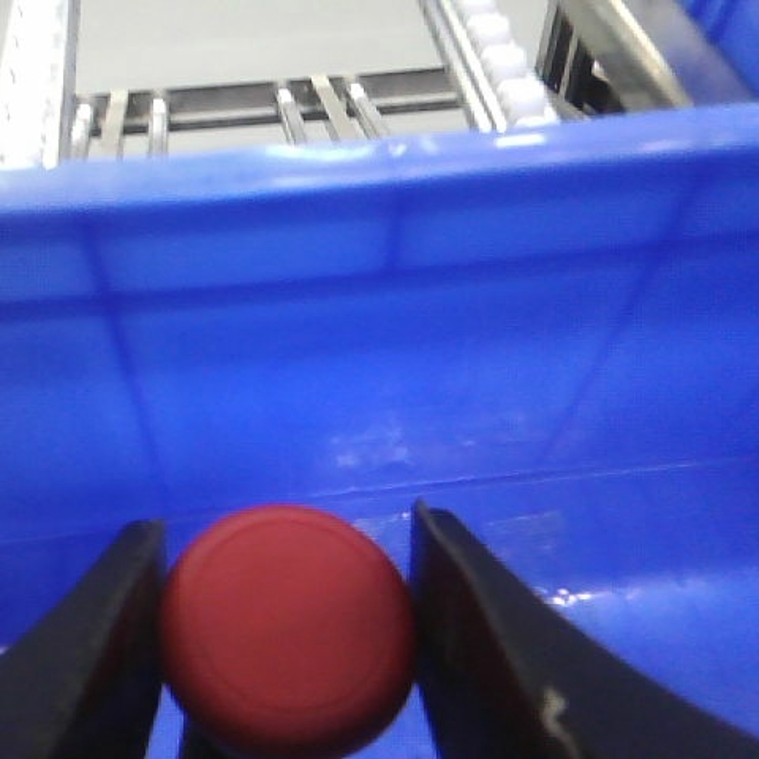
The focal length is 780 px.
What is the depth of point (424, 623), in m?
0.10
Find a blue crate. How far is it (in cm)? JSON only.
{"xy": [522, 328], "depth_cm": 22.0}
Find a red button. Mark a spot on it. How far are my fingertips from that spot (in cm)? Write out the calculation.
Where the fingertips would meet: at (293, 575), depth ≈ 11.7 cm
Red button: at (286, 623), depth ≈ 10.5 cm
Ahead = object depth − fingertip depth = 10.5 − 11.7 = -1.2 cm
Right of the fingertips ≈ -0.1 cm
Down from the fingertips ≈ 0.3 cm
Straight-line distance = √(ahead² + right² + down²) = √((-1.2)² + (-0.1)² + 0.3²) = 1.2 cm
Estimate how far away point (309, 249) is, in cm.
18.7
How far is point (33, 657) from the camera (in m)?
0.08
